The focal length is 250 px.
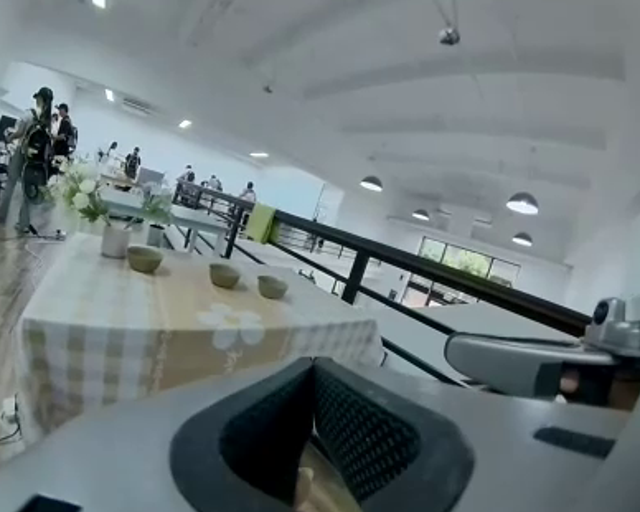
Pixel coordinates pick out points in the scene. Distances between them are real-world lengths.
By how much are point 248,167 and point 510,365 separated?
221.71 inches

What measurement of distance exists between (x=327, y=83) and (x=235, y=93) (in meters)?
1.568

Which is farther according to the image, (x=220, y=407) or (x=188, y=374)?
(x=188, y=374)

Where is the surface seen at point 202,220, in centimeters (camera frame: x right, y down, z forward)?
(-96.3, -28.5, 188.9)

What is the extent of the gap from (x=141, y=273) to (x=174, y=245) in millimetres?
2786

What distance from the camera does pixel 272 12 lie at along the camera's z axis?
2274 millimetres

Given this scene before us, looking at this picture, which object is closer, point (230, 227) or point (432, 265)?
point (432, 265)

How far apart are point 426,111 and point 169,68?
410.4cm

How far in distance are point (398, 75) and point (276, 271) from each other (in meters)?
3.414

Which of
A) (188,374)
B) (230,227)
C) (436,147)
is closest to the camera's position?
(188,374)

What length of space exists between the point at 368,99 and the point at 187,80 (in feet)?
9.762

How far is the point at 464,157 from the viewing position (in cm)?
425.0

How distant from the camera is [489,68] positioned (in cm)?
221.5

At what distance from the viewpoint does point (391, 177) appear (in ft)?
18.712

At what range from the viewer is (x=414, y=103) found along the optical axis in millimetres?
3379

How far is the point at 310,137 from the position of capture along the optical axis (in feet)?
15.135

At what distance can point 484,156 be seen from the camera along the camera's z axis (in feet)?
12.843

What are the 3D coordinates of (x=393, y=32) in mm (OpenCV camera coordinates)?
(911, -2596, 2240)

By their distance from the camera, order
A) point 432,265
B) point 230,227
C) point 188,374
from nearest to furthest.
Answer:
point 188,374, point 432,265, point 230,227

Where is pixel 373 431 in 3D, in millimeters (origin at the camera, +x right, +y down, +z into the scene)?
(18, 59, 74)

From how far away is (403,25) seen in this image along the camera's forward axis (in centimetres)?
209.2

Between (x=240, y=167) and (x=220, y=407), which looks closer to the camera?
(x=220, y=407)

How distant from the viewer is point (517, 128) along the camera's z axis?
9.611 ft
